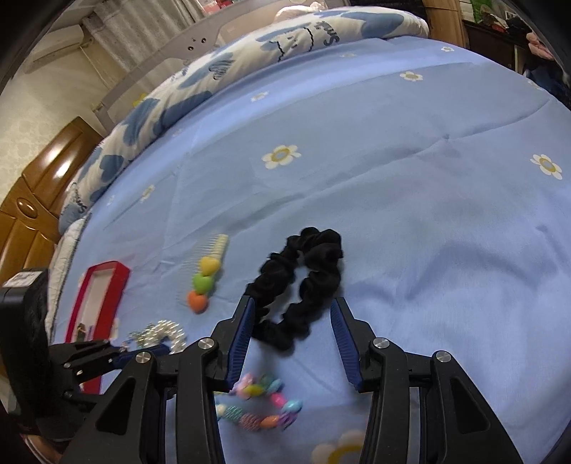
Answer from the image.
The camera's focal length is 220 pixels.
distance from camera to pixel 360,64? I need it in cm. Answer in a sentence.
The camera is separated from pixel 360,64 by 37.4 centimeters.

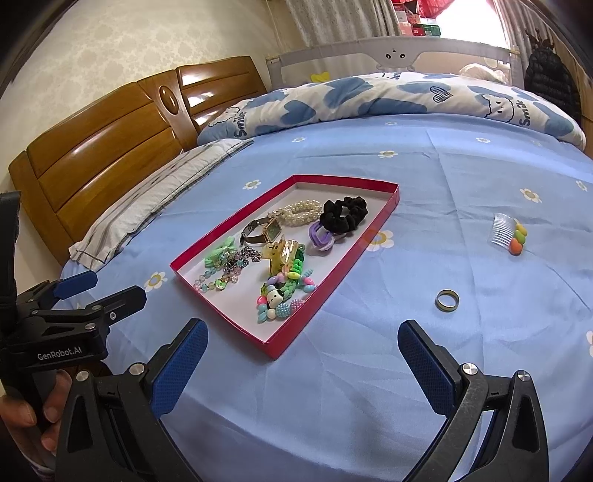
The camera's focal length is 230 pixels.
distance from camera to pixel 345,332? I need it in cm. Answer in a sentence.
The camera is separated from pixel 345,332 by 18.3 centimeters.

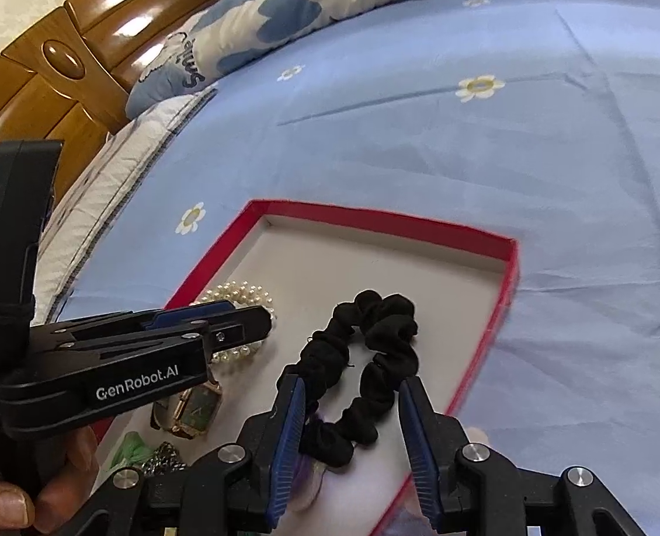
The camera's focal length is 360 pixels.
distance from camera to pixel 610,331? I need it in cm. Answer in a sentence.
The camera is separated from pixel 610,331 by 12.4 centimeters.

